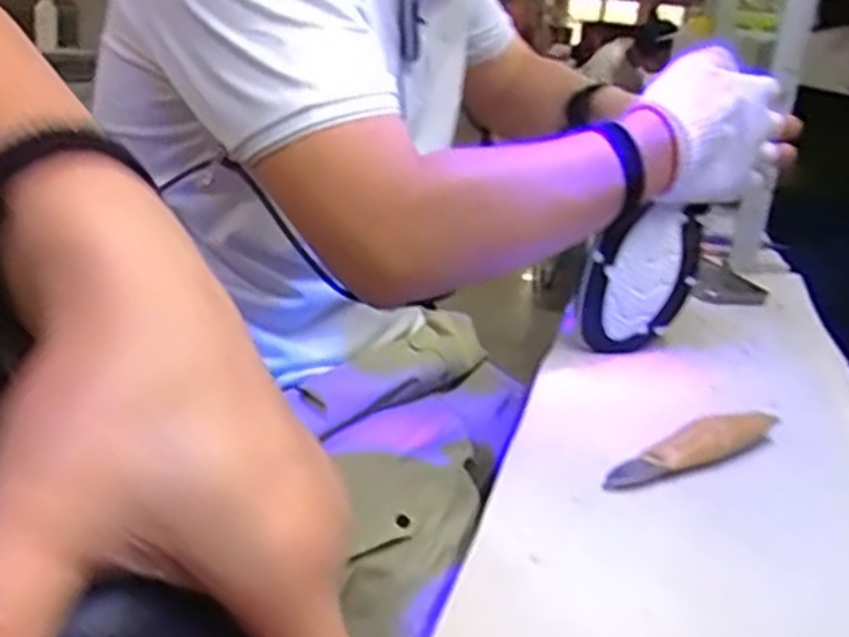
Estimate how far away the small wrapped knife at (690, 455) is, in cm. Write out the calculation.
Edges: (605, 478), (778, 419)
True size across the line of sight: about 11.8 cm
Apparent size = sqrt((778 - 605)^2 + (478 - 419)^2) = 183 px
Focal length: about 860 px
Distance = focal length * true size / apparent size = 860 * 11.8 / 183 = 55.5 cm
